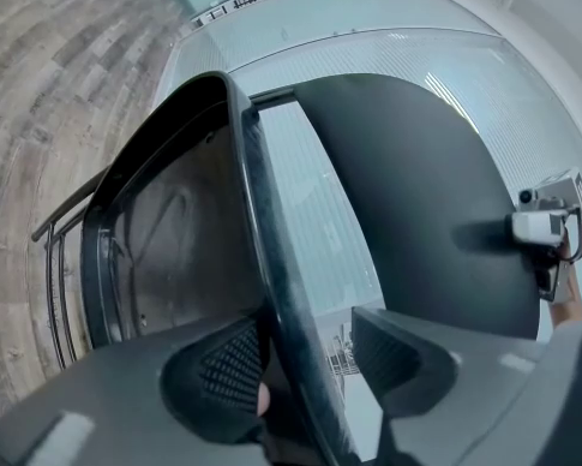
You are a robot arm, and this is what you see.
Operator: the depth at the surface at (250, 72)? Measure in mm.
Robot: 616 millimeters
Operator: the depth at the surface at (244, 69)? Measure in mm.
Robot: 631 millimeters
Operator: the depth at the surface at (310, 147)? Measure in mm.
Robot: 501 millimeters
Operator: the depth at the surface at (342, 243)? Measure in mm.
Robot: 451 millimeters
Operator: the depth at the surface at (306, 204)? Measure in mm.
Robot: 490 millimeters
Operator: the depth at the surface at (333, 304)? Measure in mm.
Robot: 457 millimeters
